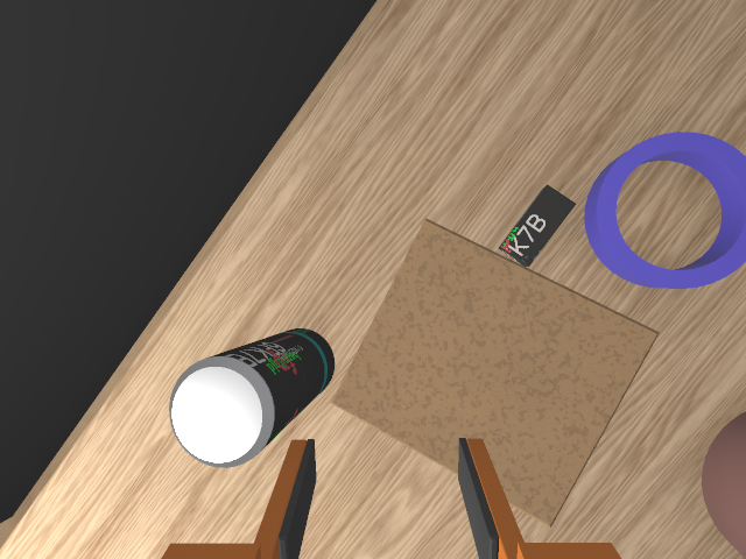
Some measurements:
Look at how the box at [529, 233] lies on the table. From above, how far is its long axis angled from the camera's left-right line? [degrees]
approximately 54 degrees
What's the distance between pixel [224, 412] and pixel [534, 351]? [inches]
approximately 6 inches
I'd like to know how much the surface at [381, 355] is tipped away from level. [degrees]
approximately 0 degrees
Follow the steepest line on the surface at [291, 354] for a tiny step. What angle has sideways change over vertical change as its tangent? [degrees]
approximately 0 degrees
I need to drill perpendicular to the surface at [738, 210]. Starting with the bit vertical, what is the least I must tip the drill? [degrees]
approximately 90 degrees
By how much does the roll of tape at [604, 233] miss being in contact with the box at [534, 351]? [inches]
approximately 2 inches
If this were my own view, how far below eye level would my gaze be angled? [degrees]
approximately 82 degrees
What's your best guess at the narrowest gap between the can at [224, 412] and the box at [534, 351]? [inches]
approximately 2 inches
